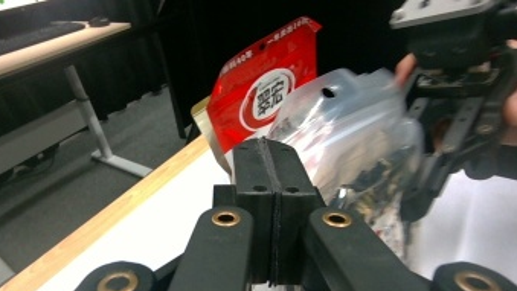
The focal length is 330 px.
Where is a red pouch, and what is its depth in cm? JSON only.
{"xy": [272, 67], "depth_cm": 36.0}
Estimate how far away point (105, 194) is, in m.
1.697
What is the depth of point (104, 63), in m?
2.277
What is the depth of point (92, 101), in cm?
228.0
